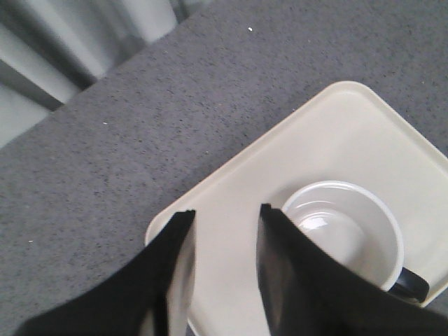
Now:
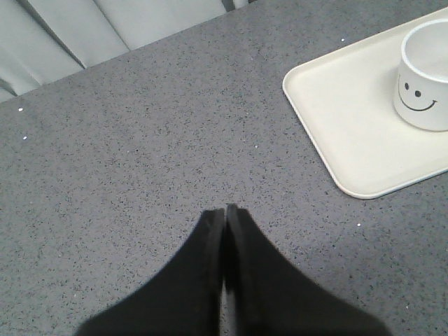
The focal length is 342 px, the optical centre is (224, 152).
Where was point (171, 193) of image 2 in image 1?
out of view
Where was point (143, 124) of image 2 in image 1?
out of view
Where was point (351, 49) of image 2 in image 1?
[218, 174]
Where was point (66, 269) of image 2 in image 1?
out of view
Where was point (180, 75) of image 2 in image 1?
[4, 238]
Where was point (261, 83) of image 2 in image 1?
[117, 239]
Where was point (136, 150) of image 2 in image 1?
out of view
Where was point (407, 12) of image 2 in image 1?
[273, 102]
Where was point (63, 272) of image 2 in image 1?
out of view
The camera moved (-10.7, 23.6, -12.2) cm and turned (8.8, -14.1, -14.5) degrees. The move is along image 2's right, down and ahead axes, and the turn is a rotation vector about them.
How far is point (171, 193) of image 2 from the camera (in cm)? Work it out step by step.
Same point in image 1: out of view, so can't triangulate
Depth by eye ~ 44.6 cm
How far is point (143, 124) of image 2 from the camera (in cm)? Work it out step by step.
Same point in image 1: out of view, so can't triangulate
Depth by eye ~ 52.7 cm
